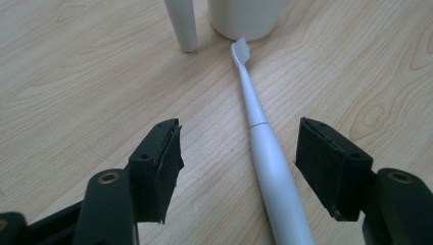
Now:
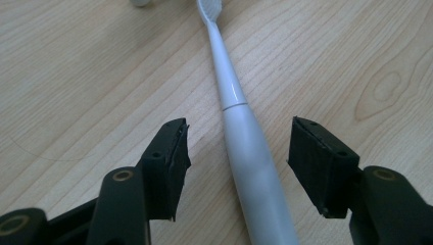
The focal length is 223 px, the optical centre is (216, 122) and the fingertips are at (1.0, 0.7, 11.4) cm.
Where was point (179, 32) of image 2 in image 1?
[215, 71]
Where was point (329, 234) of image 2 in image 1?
[342, 237]
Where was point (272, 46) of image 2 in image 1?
[285, 83]
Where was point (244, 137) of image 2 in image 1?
[266, 148]
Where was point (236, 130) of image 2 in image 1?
[260, 142]
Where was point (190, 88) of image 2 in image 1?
[223, 111]
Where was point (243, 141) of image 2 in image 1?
[265, 151]
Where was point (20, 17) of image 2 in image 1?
[100, 57]
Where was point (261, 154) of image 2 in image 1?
[280, 161]
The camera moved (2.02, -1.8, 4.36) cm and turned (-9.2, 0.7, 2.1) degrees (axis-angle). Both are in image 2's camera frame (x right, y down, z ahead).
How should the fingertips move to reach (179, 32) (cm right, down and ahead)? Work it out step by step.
In image 1: (215, 71)
Lens distortion: small
With the camera's turn undone = (215, 71) rotated by (9.2, -0.7, -2.1) degrees = (210, 32)
Shift in x = 210 − 179 = 31 px
Pixels from centre = 210 − 216 = -6 px
Depth = (focal length × move right − pixels from centre × move ahead) / shift = (223 × 2.02 − (-6) × 4.36) / 31 = (450.46 − (-26.16)) / 31 = 476.62 / 31 = 15.4 cm
Right of the camera = (x − centre x) × depth / focal length = (179 − 216) × 15.4 / 223 = -2.6 cm
Down from the camera = (y − centre y) × depth / focal length = (32 − 122) × 15.4 / 223 = -6.2 cm
From the fingertips = (right, down, depth) − fingertips = (-2.6, -6.2, 15.4) − (1.0, 0.7, 11.4) = (-3.6, -6.9, 4.0) cm
Between the fingers? no
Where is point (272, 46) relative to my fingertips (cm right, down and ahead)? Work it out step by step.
In image 1: (285, 83)
Lens distortion: small
With the camera's turn undone = (285, 83) rotated by (9.2, -0.7, -2.1) degrees = (283, 42)
Shift in x = 283 − 272 = 11 px
Pixels from centre = 283 − 216 = 67 px
Depth = (focal length × move right − pixels from centre × move ahead) / shift = (223 × 2.02 − 67 × 4.36) / 11 = (450.46 − 292.12) / 11 = 158.34 / 11 = 14.4 cm
Right of the camera = (x − centre x) × depth / focal length = (272 − 216) × 14.4 / 223 = 3.6 cm
Down from the camera = (y − centre y) × depth / focal length = (46 − 122) × 14.4 / 223 = -4.9 cm
From the fingertips = (right, down, depth) − fingertips = (3.6, -4.9, 14.4) − (1.0, 0.7, 11.4) = (2.6, -5.6, 3.0) cm
Between the fingers? no
